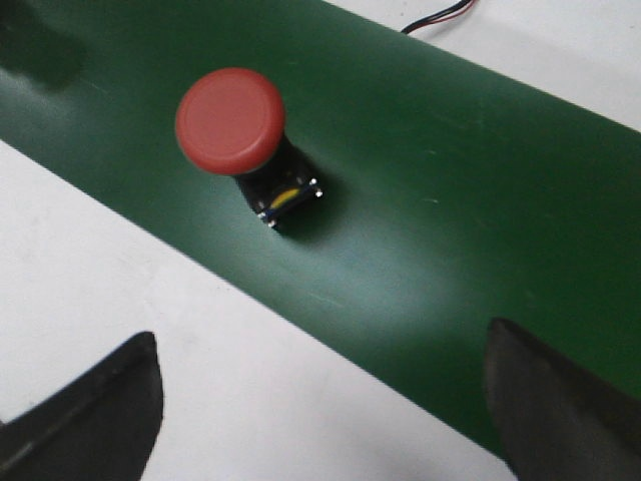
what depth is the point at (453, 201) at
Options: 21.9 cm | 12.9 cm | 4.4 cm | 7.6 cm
21.9 cm
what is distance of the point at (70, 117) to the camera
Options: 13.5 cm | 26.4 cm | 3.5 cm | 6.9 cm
26.4 cm
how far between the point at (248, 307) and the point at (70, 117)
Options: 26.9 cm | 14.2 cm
14.2 cm
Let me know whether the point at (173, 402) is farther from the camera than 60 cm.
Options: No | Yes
No
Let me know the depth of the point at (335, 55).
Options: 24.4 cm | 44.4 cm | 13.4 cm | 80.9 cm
24.4 cm
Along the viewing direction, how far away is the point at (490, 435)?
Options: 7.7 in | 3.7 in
7.7 in
